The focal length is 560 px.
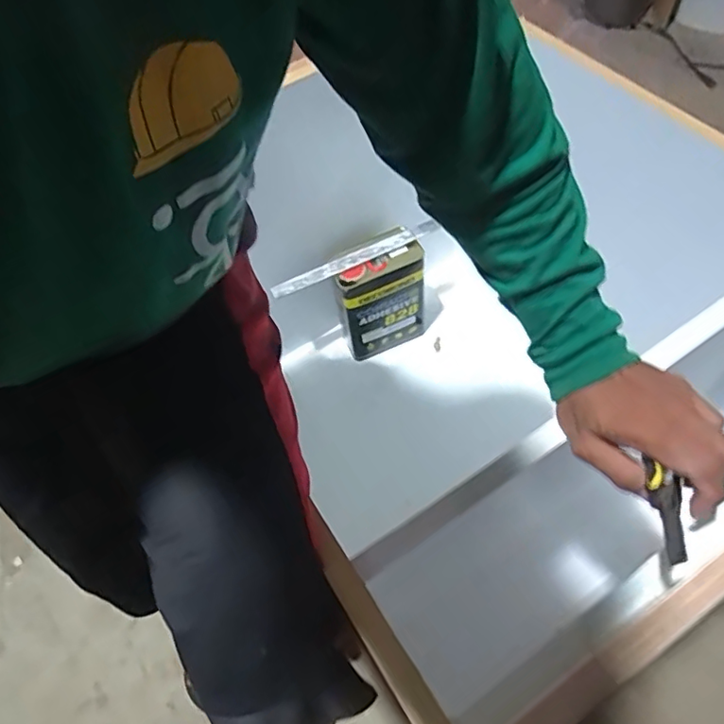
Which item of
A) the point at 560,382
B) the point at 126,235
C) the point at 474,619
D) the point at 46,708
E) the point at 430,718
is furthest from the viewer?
the point at 46,708

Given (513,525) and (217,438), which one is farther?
(513,525)

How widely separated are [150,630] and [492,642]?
656 millimetres

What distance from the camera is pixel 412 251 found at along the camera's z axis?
1.02 meters

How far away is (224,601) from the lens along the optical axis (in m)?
0.39

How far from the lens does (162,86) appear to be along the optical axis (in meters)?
0.23

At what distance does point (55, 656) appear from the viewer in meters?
1.11

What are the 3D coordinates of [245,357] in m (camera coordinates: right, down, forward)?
(-0.087, -0.003, 0.418)

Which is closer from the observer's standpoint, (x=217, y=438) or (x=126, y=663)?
(x=217, y=438)

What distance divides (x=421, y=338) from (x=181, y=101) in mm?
1012

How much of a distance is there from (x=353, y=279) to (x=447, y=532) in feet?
1.61

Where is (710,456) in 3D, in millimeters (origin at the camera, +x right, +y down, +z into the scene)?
(229, 62, 367)

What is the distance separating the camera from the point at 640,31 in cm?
211.2

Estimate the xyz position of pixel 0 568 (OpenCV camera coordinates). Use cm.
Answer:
(-78.6, 44.9, 121.6)

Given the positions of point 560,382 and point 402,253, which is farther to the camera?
point 402,253

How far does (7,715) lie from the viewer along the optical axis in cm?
106.3

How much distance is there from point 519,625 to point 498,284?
0.72m

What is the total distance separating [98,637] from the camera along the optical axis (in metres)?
1.11

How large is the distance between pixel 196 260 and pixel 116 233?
0.06 m

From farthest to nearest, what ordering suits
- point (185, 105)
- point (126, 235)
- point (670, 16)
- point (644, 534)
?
point (670, 16)
point (644, 534)
point (126, 235)
point (185, 105)

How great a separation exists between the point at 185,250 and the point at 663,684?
1.17 m

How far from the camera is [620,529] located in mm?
863

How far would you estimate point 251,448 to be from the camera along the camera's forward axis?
1.366 feet
